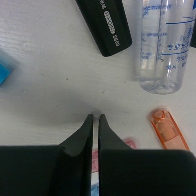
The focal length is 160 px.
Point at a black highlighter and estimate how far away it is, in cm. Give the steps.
Position in the image: (103, 24)
Edges: (89, 29), (125, 13)
Span in the image = √((125 − 89)² + (29 − 13)²) = 39 px
Real span ≈ 2.5 cm
Depth = focal length × real span ÷ span in the image = 160 × 2.5 ÷ 39 = 10.3 cm
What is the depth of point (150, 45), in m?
0.104
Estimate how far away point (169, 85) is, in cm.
11.3
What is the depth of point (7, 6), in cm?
9.7
